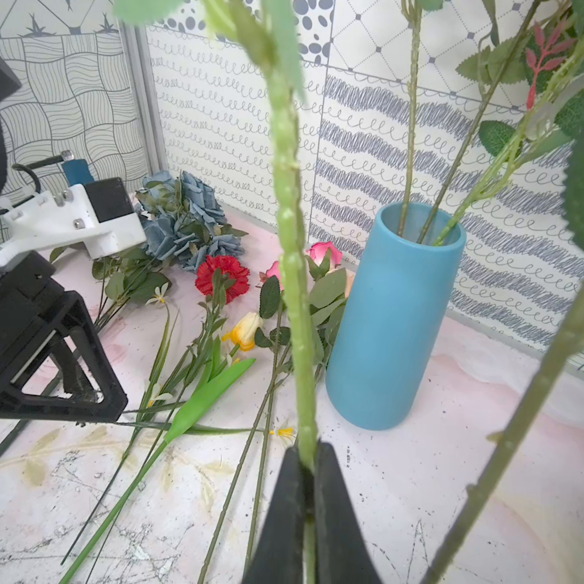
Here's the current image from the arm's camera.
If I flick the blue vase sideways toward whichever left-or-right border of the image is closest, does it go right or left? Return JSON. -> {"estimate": "right"}
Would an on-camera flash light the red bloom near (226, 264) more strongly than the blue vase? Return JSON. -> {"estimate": "no"}
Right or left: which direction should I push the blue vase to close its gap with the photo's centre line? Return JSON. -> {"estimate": "left"}
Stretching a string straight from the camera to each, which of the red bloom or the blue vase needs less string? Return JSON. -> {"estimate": "the blue vase"}
